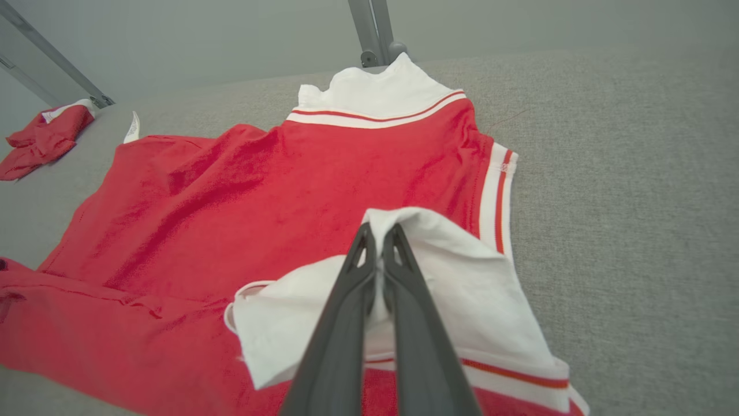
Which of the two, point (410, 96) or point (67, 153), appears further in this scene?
point (67, 153)

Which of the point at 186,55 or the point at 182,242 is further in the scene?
the point at 186,55

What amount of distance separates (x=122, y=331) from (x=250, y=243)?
100 millimetres

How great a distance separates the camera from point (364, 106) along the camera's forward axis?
0.268 m

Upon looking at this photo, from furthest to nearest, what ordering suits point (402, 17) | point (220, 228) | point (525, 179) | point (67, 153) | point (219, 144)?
point (402, 17)
point (67, 153)
point (219, 144)
point (220, 228)
point (525, 179)

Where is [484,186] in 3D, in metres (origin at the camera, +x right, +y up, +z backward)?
(0.075, 0.013, -0.184)

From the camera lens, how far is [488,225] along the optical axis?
0.171 meters

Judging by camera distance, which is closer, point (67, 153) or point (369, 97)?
point (369, 97)

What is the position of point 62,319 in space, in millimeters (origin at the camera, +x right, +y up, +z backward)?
(-227, -84, -199)

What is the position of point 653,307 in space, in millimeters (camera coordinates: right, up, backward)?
(139, -49, -133)

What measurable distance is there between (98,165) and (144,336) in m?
0.288

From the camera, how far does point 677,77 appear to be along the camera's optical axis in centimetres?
21.6

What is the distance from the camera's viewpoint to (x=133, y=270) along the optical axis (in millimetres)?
217

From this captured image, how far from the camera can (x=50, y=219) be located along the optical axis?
306 millimetres

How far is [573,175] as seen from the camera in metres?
0.183

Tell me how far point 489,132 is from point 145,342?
10.97 inches

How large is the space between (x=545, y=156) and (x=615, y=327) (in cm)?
11.3

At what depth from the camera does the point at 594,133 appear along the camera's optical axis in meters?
0.199

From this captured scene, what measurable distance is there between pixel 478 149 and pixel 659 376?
0.487ft

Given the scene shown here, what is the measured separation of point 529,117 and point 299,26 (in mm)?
575

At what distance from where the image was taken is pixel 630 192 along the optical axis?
16.8 cm

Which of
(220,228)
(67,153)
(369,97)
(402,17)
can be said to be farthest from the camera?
(402,17)

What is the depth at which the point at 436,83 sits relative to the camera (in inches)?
10.50
